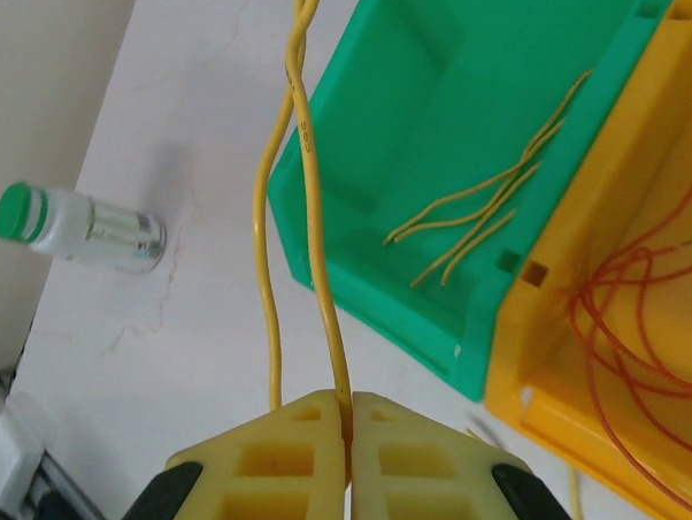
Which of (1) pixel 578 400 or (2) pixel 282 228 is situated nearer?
(1) pixel 578 400

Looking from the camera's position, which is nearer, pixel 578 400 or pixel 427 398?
pixel 578 400

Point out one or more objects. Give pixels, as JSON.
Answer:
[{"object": "yellow cable", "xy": [307, 139]}]

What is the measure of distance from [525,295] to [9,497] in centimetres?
48.2

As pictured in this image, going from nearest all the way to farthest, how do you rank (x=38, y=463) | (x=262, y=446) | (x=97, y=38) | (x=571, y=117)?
1. (x=262, y=446)
2. (x=571, y=117)
3. (x=38, y=463)
4. (x=97, y=38)

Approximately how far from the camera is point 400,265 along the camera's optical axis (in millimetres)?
252

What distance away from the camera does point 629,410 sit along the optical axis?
7.10 inches

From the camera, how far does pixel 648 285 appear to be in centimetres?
18.7

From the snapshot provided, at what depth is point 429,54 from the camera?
0.239m

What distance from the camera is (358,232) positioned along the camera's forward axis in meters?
0.263

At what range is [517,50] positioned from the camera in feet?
0.758

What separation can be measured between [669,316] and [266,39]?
32.3cm

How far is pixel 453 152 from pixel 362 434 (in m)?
0.202

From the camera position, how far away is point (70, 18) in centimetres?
48.7

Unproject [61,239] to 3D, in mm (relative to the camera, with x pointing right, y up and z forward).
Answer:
(-194, 14, 303)

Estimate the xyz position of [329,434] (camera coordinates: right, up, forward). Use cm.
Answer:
(-0.3, -2.8, 7.3)

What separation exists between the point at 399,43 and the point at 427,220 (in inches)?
3.58

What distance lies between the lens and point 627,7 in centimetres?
18.3
